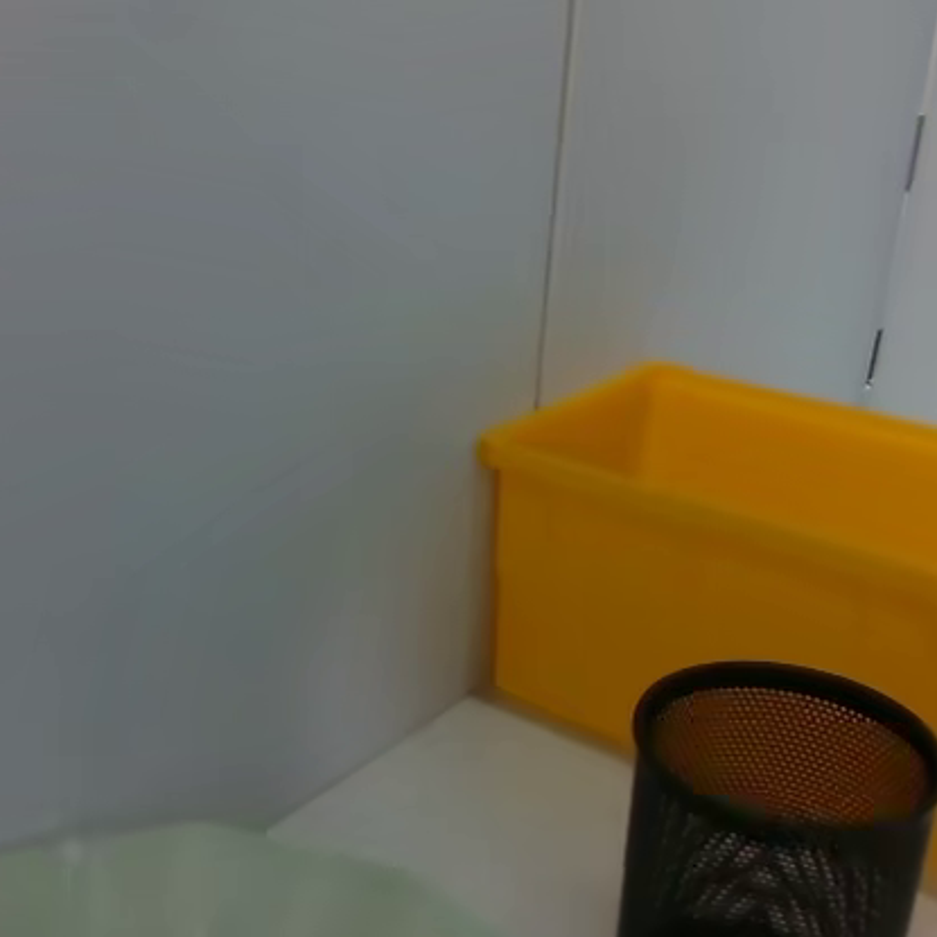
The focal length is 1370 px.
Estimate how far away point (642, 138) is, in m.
0.571
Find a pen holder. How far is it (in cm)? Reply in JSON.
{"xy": [784, 895], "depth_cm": 35.3}
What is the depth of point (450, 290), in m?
0.494
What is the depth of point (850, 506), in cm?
58.5
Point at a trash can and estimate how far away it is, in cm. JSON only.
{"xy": [811, 565], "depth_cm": 46.5}
